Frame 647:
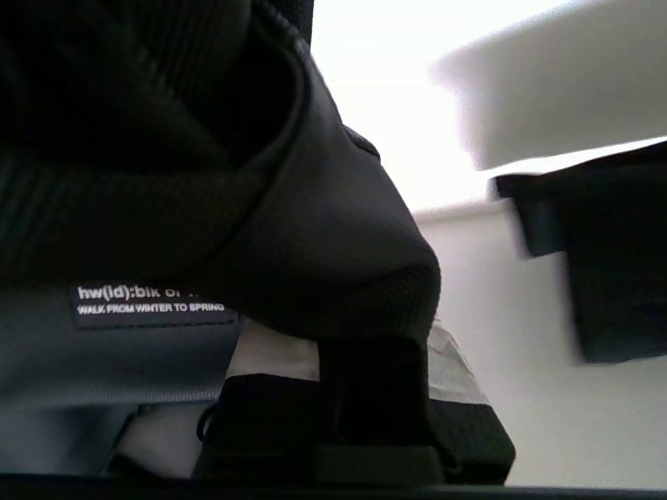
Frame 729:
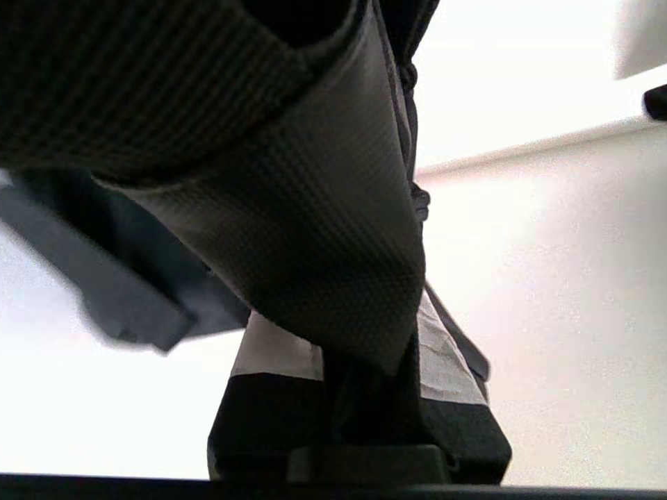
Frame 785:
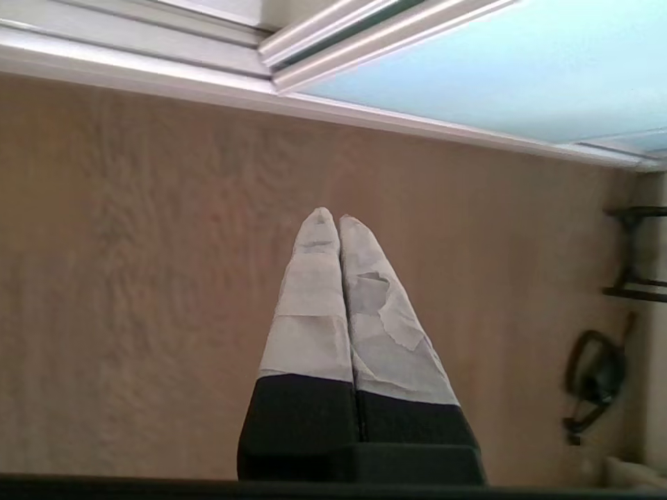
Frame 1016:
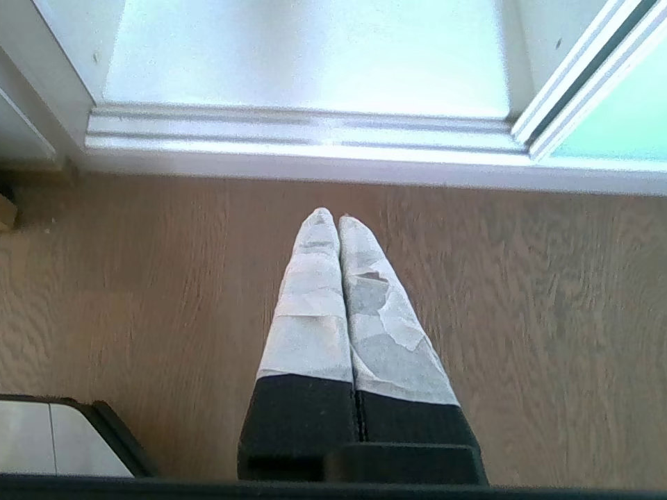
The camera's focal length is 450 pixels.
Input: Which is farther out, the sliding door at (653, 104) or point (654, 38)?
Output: The farther one is the sliding door at (653, 104).
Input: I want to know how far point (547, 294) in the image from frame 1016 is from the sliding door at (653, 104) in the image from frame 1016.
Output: My estimate is 31.8 centimetres.
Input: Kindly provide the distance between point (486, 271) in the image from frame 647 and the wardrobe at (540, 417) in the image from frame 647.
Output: They're about 22.4 centimetres apart.
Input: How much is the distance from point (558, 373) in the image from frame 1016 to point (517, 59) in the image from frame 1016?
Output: That's roughly 56.3 centimetres.
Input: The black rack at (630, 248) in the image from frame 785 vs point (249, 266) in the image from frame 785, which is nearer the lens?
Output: That would be point (249, 266) in the image from frame 785.
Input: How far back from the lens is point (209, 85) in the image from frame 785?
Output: Roughly 63.1 centimetres.
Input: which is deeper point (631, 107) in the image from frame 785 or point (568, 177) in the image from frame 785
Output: Point (568, 177) in the image from frame 785, I'd say.
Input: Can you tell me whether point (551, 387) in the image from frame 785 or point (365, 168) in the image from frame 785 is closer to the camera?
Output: Point (365, 168) in the image from frame 785.
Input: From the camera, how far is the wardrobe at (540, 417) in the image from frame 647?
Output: I'd say 46.0 centimetres.
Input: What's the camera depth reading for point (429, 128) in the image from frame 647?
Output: Depth: 63.7 centimetres.
